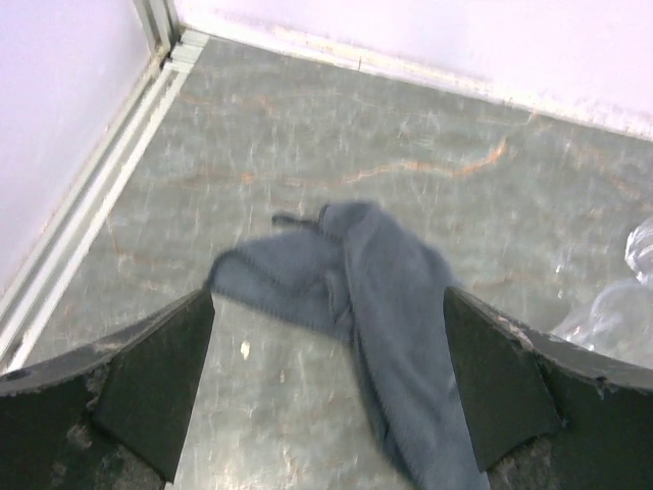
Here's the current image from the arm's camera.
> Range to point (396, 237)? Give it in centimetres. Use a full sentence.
Looking through the camera, point (396, 237) is about 31.4 cm away.
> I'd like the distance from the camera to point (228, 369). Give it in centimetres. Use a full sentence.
From where the picture was taken, point (228, 369) is about 29.0 cm away.
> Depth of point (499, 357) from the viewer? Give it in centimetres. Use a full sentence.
Point (499, 357) appears at a camera distance of 10.0 cm.
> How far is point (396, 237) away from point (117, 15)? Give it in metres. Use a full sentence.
The estimated distance from point (117, 15) to point (396, 237) is 0.359 m.
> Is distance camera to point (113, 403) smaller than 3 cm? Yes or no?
no
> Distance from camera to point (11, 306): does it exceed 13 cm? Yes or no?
yes
